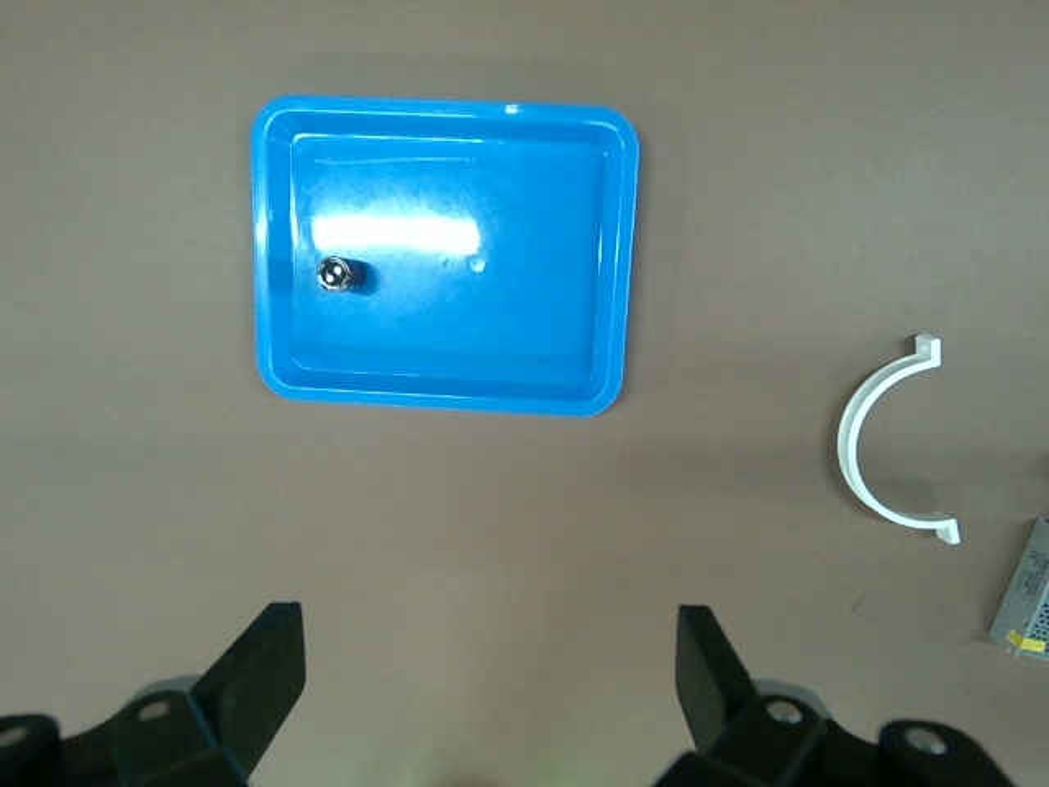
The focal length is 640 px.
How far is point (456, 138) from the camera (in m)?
0.563
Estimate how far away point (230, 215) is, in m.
0.585
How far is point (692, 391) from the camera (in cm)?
59.6
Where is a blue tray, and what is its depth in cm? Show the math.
Location: (443, 241)
Edges: (254, 247), (629, 263)
Size in pixels = √((629 − 254)² + (263 − 247)²) = 375 px
Real size ≈ 33.3 cm
Depth = focal length × real size / size in pixels = 640 × 33.3 / 375 = 56.8 cm
